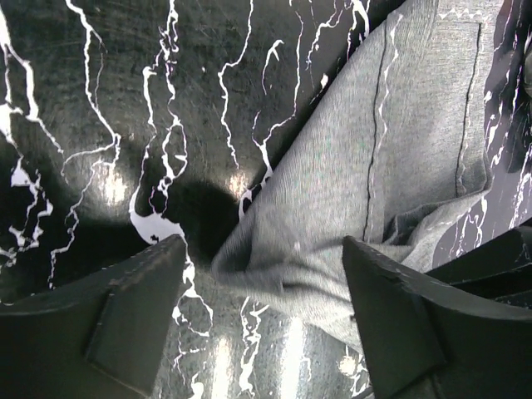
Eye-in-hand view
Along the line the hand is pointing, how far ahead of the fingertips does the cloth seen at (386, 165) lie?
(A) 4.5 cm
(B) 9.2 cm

B

